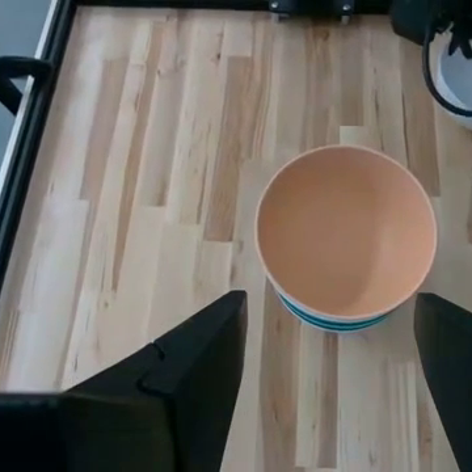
If the hand keeps moving straight where it points, how far until the fingertips are level with the peach bowl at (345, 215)?
The forward distance from the fingertips along the tool axis to the peach bowl is 0.279 m.

how far left-right is the peach bowl relative to the hand
Measured left/right from the fingertips, the peach bowl sits 0.030 m to the right.

